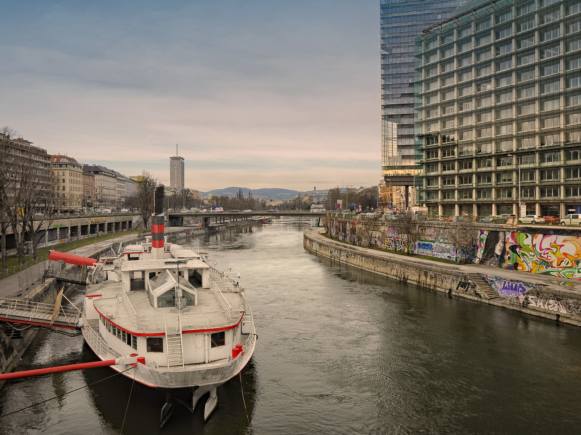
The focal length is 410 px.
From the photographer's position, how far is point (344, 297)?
41975mm

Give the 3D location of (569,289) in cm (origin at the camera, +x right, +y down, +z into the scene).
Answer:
(2206, 573, 3127)

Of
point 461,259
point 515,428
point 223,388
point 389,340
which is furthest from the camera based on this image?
point 461,259

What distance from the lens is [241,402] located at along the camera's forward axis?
68.6 ft

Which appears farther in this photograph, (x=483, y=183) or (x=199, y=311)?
(x=483, y=183)

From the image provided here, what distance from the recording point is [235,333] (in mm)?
21448

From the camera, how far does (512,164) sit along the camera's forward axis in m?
64.6

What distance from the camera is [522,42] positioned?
61.3 metres

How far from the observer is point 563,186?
191 feet

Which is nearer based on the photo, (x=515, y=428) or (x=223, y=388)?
(x=515, y=428)

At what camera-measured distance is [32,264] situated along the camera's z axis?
48.7 meters

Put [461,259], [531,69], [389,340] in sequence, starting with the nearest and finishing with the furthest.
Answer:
[389,340] < [461,259] < [531,69]

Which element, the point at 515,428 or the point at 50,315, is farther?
the point at 50,315

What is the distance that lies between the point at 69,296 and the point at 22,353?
18314 mm

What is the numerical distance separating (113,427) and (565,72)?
66.0 metres

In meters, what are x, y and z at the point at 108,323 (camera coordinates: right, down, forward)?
(-9.81, 5.73, 22.31)

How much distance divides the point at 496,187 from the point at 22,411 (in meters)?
68.7

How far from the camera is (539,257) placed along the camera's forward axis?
3884cm

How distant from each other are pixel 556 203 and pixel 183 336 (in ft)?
203

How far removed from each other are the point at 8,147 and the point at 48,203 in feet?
55.3

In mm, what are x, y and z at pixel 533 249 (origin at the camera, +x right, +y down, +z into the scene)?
(24208, 3207, 39569)

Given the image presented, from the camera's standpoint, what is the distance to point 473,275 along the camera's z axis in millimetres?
40005

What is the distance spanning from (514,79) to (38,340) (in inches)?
2706
